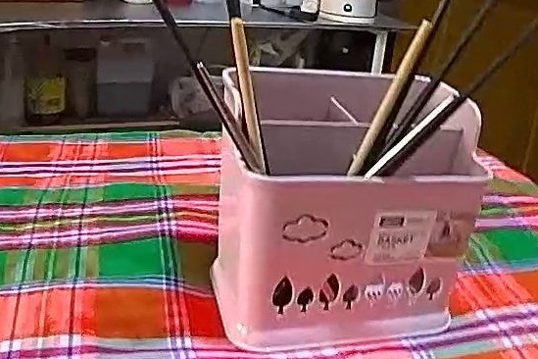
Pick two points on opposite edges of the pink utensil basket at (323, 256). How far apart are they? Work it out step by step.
Real size: about 17.5 cm
Edge pixels: (340, 344), (362, 73)
Size in the image = sqrt((362 - 340)^2 + (344 - 73)^2) = 272 px
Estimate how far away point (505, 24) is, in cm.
180.9
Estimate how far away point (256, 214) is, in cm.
31.0
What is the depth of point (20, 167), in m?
0.538
